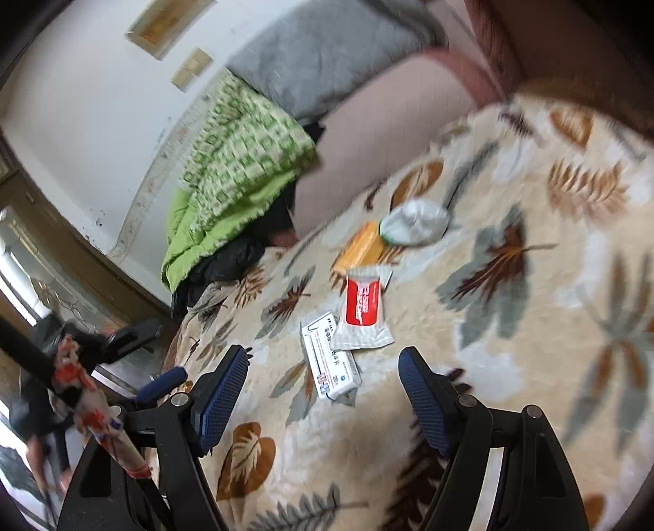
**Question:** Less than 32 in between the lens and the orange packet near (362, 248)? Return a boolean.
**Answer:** true

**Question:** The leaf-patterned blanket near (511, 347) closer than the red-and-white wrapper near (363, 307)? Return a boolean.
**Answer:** true

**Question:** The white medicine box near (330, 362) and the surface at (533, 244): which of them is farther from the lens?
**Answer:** the white medicine box near (330, 362)

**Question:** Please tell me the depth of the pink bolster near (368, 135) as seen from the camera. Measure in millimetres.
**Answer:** around 527 mm

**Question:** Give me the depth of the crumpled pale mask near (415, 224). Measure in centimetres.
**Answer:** around 30.0 cm

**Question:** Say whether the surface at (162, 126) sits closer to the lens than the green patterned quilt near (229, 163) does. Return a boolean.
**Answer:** false

